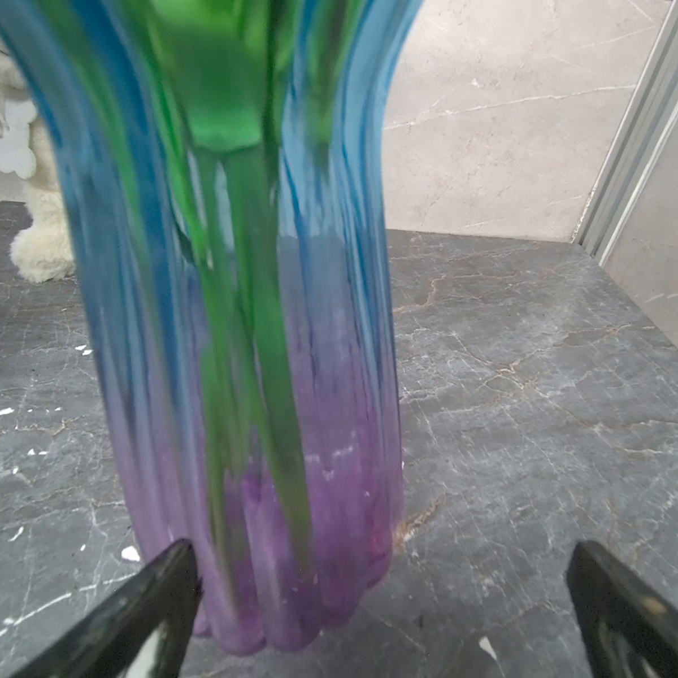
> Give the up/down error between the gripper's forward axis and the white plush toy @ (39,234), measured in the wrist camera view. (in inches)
1.0in up
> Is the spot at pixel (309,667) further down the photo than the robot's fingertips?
yes
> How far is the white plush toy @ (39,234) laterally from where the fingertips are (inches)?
10.6in to the left
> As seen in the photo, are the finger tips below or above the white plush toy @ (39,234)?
below
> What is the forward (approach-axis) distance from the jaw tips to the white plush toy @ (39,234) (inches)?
8.9in
